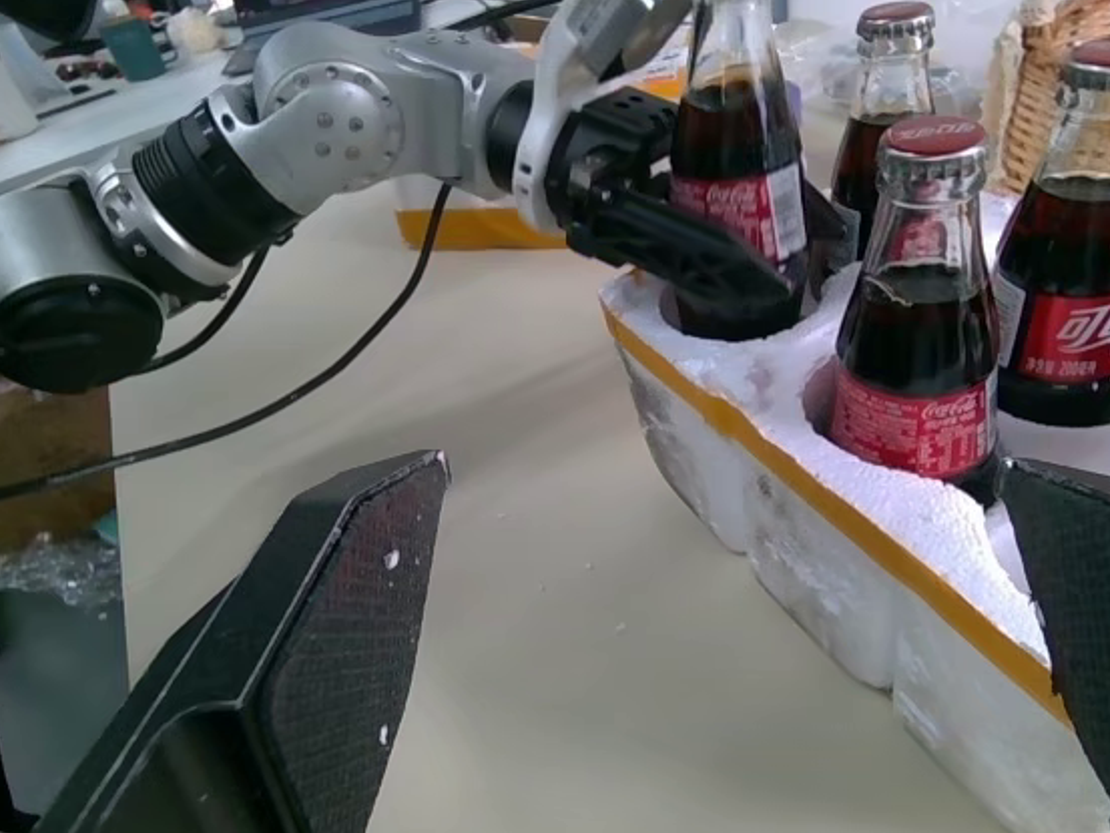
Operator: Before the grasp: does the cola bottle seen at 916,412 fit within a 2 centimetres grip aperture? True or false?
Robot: false
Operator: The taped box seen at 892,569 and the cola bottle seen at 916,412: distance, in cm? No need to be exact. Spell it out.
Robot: five centimetres
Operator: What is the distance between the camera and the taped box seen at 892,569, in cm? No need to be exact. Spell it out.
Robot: twenty-two centimetres
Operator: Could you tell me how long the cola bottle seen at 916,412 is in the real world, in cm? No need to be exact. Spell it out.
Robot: ten centimetres
